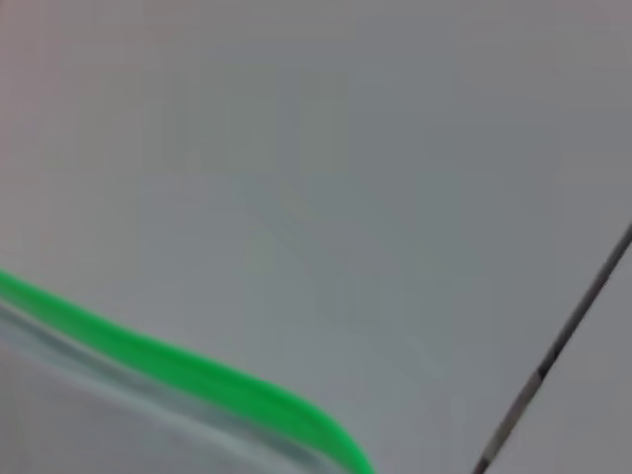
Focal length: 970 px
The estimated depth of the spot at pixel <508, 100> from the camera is 41 cm.
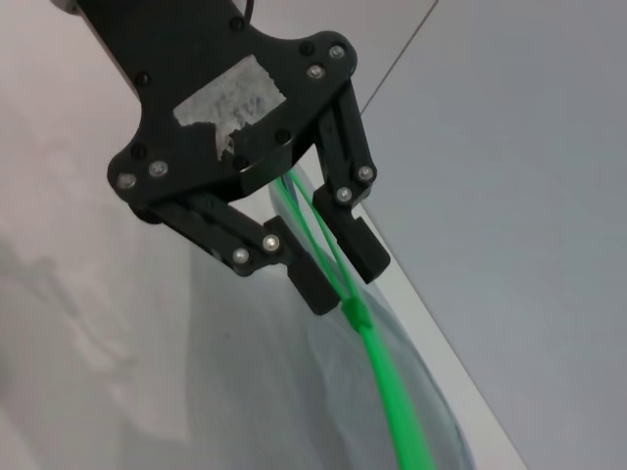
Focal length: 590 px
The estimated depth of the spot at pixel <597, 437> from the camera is 41 cm.
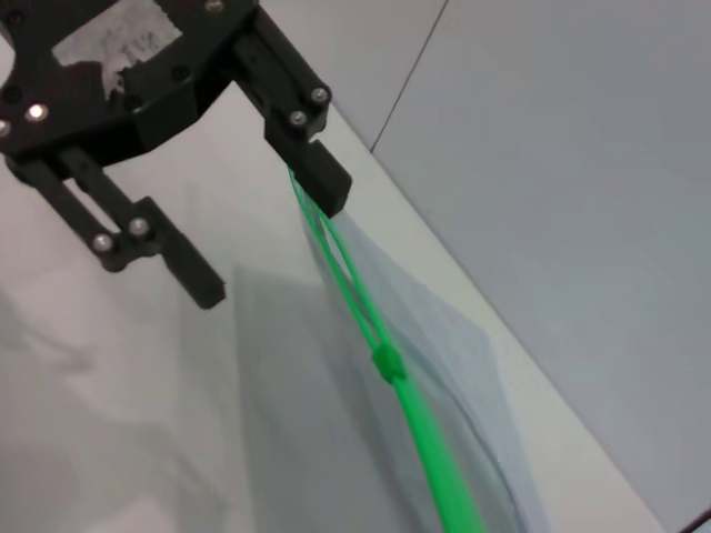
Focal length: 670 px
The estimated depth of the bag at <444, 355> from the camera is 46 cm.
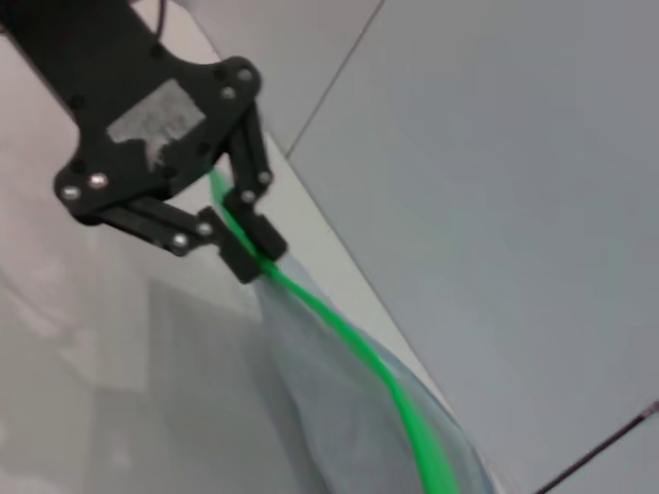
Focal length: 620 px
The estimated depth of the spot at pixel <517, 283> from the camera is 46 cm.
